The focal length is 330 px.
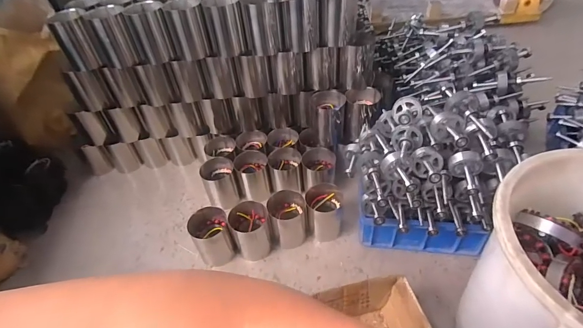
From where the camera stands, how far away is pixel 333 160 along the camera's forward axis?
118.3 centimetres

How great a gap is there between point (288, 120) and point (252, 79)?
0.228 m

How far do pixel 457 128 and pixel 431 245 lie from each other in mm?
406

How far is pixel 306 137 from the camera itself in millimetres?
1277

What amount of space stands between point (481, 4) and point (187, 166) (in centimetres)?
204.5

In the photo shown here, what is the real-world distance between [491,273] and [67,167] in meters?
1.513

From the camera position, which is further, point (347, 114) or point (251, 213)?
point (347, 114)

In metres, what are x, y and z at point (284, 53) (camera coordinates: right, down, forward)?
(-0.023, -0.369, 1.096)

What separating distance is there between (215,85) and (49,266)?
86.4cm

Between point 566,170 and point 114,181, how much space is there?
150.0 centimetres

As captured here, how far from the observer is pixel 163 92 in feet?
3.880

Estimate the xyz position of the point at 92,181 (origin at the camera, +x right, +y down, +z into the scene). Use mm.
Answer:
(-840, 73, 1384)

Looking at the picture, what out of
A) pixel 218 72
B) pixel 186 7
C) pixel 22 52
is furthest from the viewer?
pixel 22 52

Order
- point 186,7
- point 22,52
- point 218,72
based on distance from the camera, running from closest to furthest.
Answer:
1. point 186,7
2. point 218,72
3. point 22,52

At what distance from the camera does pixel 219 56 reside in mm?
1111

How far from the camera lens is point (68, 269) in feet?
3.755

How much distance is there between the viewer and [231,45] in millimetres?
1079

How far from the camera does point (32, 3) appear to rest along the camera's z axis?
139.9 centimetres

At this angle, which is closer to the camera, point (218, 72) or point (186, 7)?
point (186, 7)

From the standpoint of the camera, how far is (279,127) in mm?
1296

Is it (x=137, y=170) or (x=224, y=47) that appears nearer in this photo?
(x=224, y=47)

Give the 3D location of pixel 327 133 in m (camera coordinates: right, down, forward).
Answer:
(0.131, -0.112, 1.200)

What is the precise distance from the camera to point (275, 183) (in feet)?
3.950
